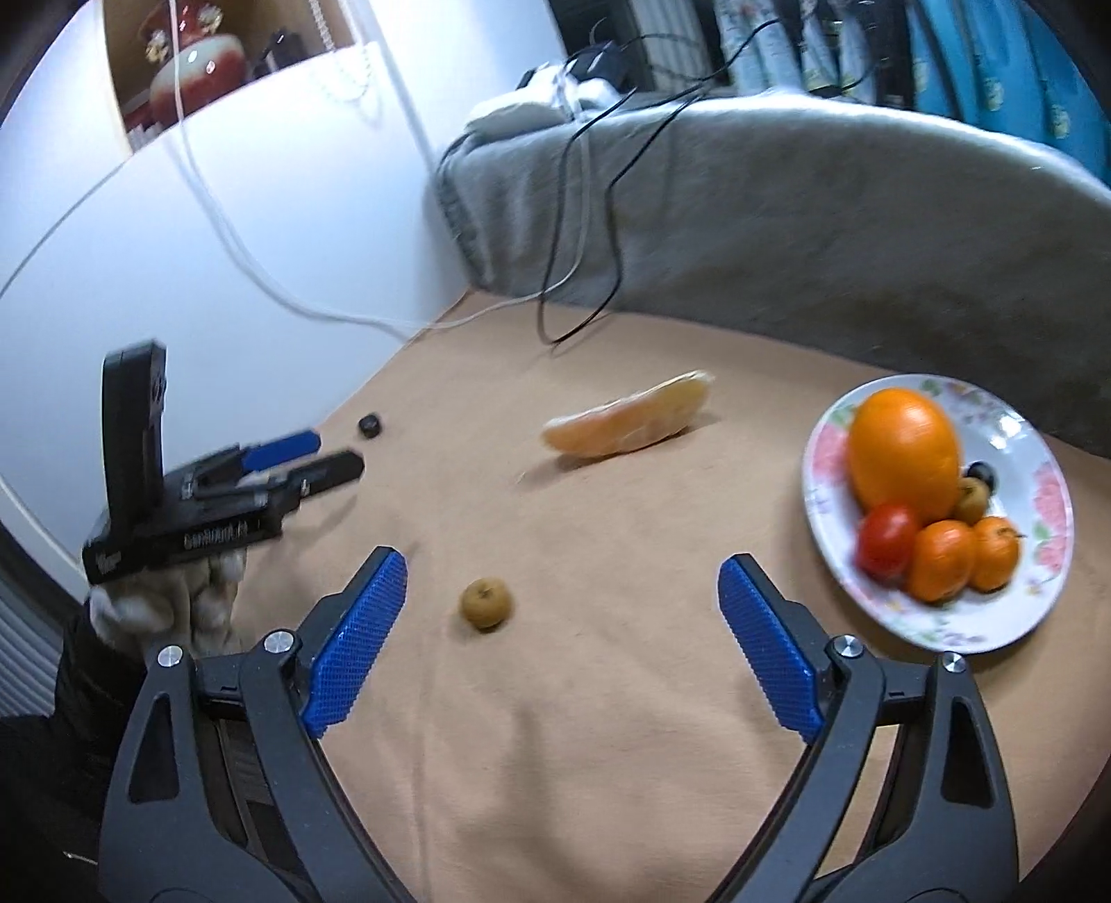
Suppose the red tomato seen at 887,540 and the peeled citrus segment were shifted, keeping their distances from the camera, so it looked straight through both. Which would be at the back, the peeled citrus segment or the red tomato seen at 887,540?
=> the peeled citrus segment
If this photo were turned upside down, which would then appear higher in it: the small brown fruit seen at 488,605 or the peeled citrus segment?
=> the small brown fruit
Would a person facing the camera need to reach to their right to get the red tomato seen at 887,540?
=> no
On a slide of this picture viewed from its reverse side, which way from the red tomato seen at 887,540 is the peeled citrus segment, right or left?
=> right
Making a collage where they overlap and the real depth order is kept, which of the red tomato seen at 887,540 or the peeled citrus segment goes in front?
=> the red tomato
